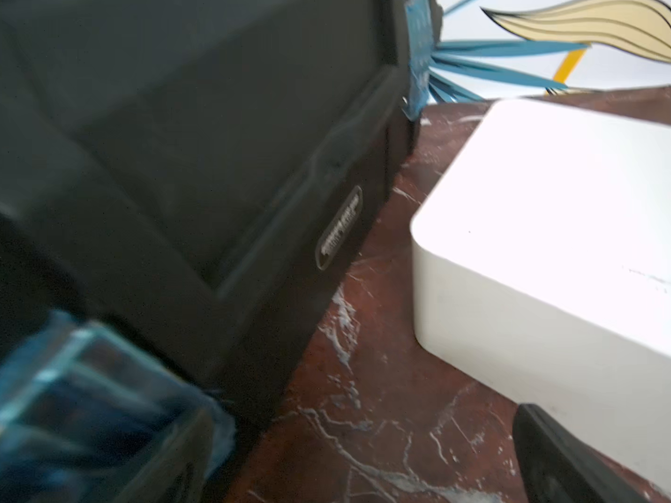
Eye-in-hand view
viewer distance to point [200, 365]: 10.2 centimeters
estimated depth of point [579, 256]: 21.7 centimeters
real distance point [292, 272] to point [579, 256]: 20.8 centimeters
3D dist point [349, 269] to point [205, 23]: 17.6 centimeters
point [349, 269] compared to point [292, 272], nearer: point [292, 272]
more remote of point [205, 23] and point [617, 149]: point [617, 149]
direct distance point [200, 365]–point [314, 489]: 10.7 centimeters
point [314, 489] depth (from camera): 16.5 centimeters
